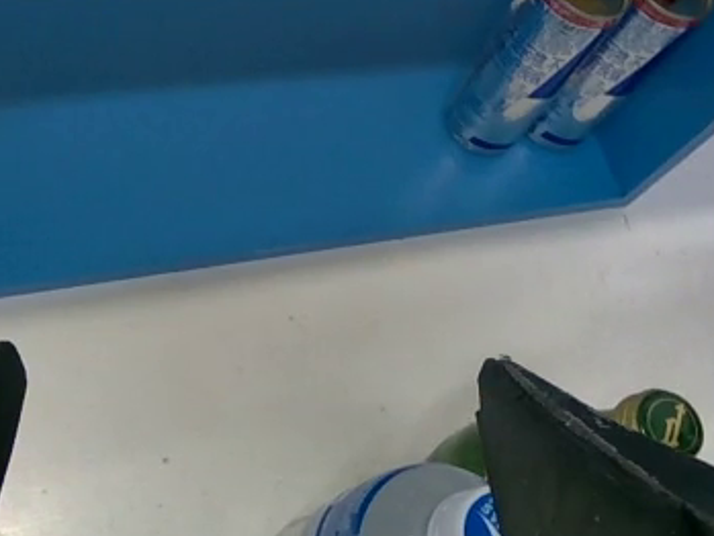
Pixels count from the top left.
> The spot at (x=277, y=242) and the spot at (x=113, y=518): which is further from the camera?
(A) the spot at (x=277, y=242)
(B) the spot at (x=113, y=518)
A
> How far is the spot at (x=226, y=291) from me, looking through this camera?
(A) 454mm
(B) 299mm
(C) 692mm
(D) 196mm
A
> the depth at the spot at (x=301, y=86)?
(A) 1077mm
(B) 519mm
B
